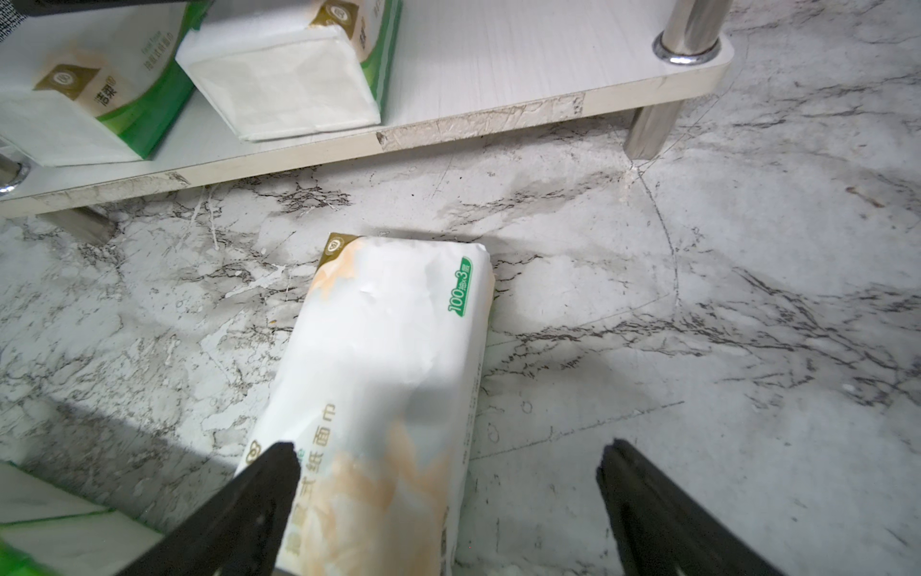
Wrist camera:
What's the forward offset of the outer white pack seen at (286, 65) from the fingertips along the tool axis, in inches? Leave out the unit. 4.8
Tell me whether the outer white pack seen at (286, 65) sits left of the fingers. Yes.
